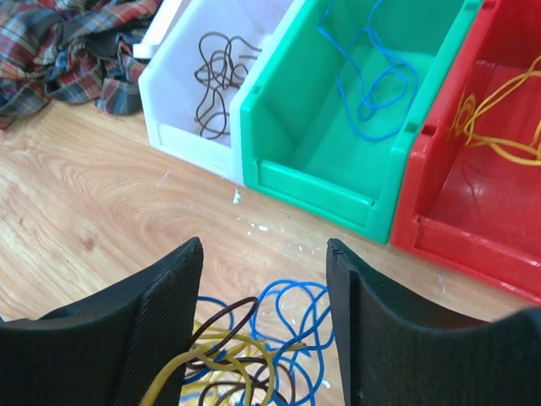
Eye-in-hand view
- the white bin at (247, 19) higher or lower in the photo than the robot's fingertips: Higher
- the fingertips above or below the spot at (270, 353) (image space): Above
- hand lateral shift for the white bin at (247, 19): Left: 2.9 cm
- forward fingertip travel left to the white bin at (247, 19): 30.5 cm
